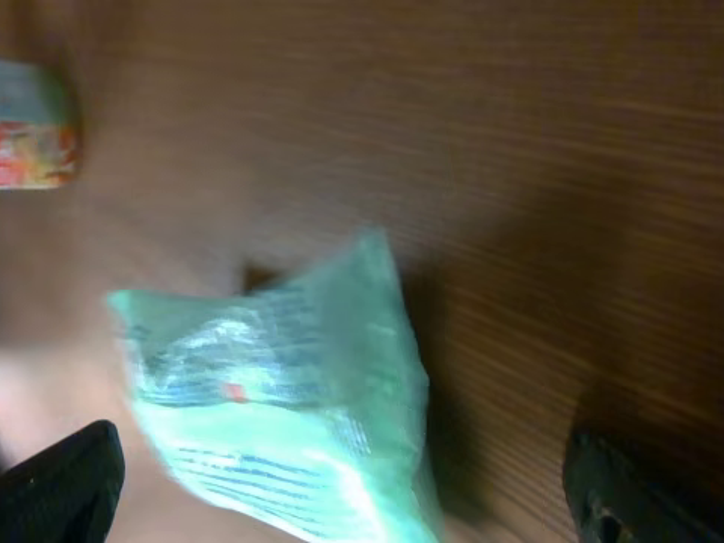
### How far is the surface at column 64, row 118 located from the surface at column 92, row 293? Use centimeters. Just the number.
9.7

### distance from camera to the surface at column 690, row 335? Use centimeters. Just the number.
8.4

### Nearer to camera: the surface at column 673, row 438, or the surface at column 92, row 293?
surface at column 673, row 438

### Let me know the depth of the surface at column 257, row 481. Use centimeters. Just the number.
14.2

